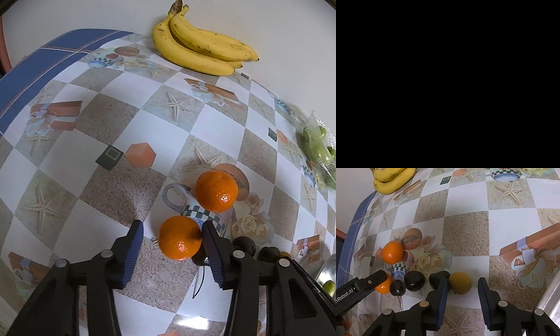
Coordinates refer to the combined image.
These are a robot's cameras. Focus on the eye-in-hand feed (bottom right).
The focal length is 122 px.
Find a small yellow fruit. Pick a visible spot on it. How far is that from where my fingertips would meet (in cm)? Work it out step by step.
Where the fingertips would meet: at (462, 283), depth ≈ 12.9 cm
Small yellow fruit: at (460, 283), depth ≈ 12.1 cm
Ahead = object depth - fingertip depth = 12.1 - 12.9 = -0.8 cm
Right of the fingertips ≈ -0.2 cm
Down from the fingertips ≈ -0.2 cm
Total distance = sqrt(ahead^2 + right^2 + down^2) = sqrt((-0.8)^2 + (-0.2)^2 + (-0.2)^2) = 0.8 cm
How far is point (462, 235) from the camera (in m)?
0.160
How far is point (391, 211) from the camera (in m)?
0.257
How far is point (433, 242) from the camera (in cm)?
17.5
